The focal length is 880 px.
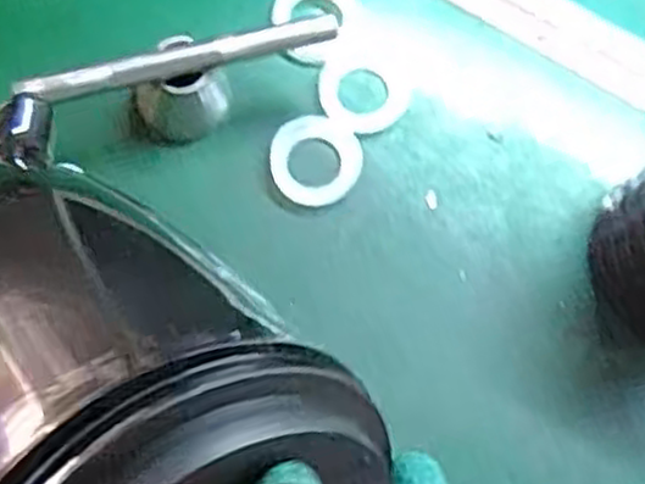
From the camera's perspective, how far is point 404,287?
0.57 metres

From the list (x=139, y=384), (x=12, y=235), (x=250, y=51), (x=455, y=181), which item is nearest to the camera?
(x=139, y=384)

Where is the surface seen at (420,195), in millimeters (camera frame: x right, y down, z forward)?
(63, -31, 592)

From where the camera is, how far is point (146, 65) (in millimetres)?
527

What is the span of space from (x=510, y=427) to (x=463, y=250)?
0.12 meters

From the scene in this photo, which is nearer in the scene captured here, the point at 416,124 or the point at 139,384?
the point at 139,384

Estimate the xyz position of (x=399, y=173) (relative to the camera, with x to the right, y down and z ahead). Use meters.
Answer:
(0.050, -0.045, 0.595)

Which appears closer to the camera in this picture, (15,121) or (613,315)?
(15,121)

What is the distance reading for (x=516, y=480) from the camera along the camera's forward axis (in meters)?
0.53

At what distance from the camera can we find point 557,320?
1.893ft

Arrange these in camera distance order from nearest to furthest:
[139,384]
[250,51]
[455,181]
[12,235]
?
[139,384]
[12,235]
[250,51]
[455,181]

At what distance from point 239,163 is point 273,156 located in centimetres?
2.3

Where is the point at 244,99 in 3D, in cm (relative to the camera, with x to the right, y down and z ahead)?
(-5.3, -9.6, 59.1)

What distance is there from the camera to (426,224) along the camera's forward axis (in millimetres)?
587

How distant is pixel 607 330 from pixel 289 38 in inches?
10.62

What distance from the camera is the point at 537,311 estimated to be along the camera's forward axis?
57.7cm

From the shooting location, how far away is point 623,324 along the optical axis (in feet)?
1.90

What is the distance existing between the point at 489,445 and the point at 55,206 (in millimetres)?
326

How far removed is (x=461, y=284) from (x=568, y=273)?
0.229 feet

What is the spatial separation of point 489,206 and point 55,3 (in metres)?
0.41

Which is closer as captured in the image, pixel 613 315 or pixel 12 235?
pixel 12 235

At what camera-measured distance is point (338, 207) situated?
586 millimetres

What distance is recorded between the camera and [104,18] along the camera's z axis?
748mm
